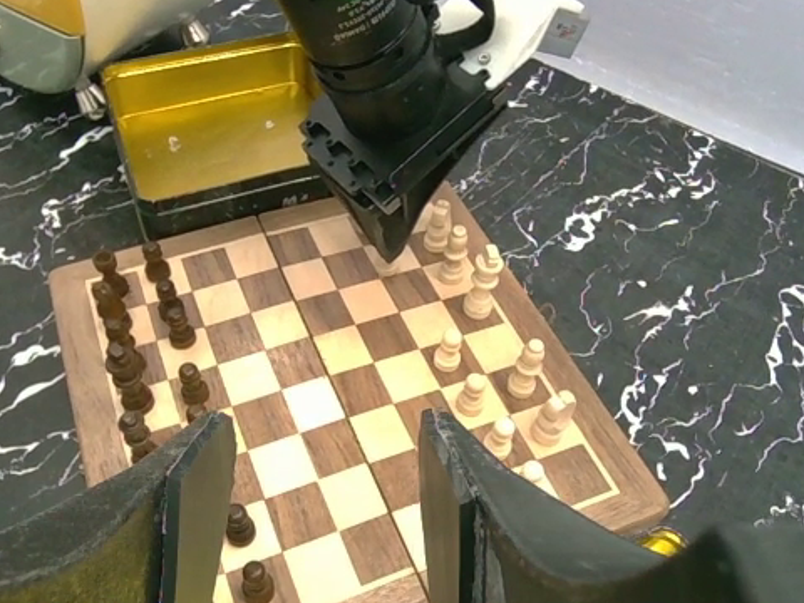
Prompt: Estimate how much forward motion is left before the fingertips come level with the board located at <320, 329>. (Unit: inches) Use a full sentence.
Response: To be level with the board located at <320, 329>, the gripper must still advance 8.3 in.

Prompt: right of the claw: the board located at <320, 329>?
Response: no

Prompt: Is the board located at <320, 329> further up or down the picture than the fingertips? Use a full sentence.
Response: The board located at <320, 329> is further up in the picture.

